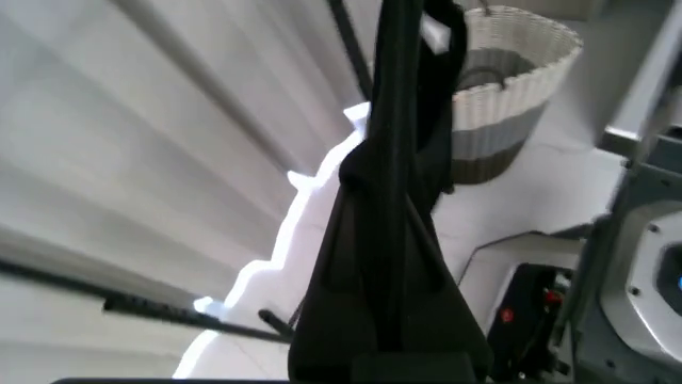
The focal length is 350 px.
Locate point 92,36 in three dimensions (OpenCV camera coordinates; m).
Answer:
(-0.539, -0.341, 0.753)

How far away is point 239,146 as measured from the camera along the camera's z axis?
116.6 centimetres

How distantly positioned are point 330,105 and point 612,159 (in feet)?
3.276

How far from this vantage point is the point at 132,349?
1164mm

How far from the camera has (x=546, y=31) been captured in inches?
35.34

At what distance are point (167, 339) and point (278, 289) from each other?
1.484 feet

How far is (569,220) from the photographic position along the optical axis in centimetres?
105.9

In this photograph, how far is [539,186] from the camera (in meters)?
1.136

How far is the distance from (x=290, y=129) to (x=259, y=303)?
646 mm

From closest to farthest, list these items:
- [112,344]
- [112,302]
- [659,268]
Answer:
[659,268] < [112,302] < [112,344]

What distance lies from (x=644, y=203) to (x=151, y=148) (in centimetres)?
103.0

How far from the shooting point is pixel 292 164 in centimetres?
139.7

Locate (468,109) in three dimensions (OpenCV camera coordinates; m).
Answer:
(0.331, -0.212, 0.883)

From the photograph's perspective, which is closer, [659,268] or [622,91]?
[659,268]

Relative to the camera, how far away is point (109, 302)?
550 mm

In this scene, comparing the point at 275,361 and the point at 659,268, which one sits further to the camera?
the point at 275,361

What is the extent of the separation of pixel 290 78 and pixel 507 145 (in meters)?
0.744

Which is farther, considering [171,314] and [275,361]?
[275,361]

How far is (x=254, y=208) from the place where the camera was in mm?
1339

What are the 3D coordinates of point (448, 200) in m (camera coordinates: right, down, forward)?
(0.379, 0.025, 1.203)

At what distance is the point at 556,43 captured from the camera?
89.2cm

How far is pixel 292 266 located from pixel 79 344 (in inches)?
26.55

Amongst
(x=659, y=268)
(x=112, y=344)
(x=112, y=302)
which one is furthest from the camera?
(x=112, y=344)
